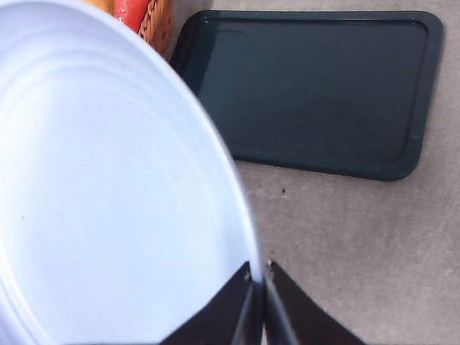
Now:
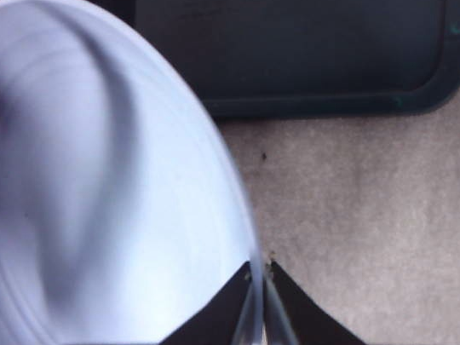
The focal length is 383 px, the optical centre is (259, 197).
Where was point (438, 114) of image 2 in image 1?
[399, 182]
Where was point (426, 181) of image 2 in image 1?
[387, 221]
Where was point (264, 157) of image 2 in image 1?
[283, 191]
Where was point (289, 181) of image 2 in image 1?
[298, 208]
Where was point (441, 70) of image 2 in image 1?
[404, 157]
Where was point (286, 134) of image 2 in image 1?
[302, 178]
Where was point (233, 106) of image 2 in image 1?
[270, 154]
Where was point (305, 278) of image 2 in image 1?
[297, 276]
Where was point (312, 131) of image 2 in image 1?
[319, 180]
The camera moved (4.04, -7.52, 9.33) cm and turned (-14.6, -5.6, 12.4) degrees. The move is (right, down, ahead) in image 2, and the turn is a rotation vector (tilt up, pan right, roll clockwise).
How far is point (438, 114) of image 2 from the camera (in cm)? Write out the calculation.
In image 1: (399, 182)
Lens distortion: small
With the camera's turn undone = (399, 182) rotated by (14.6, 5.6, -12.4) degrees = (434, 41)
Disparity in y = 41 - 114 = -73 px
Pixels from centre = 41 - 197 = -156 px
Depth = (focal length · move down - pixels from centre · move ahead) / disparity = (383 · (-7.52) - (-156) · 9.33) / (-73) = (-2880.16 - (-1455.48)) / (-73) = -1424.68 / (-73) = 19.5 cm
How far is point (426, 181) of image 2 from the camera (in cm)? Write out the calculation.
In image 1: (387, 221)
Lens distortion: small
With the camera's turn undone = (387, 221) rotated by (14.6, 5.6, -12.4) degrees = (426, 88)
Disparity in y = 88 - 181 = -93 px
Pixels from centre = 88 - 197 = -109 px
Depth = (focal length · move down - pixels from centre · move ahead) / disparity = (383 · (-7.52) - (-109) · 9.33) / (-93) = (-2880.16 - (-1016.97)) / (-93) = -1863.19 / (-93) = 20.0 cm
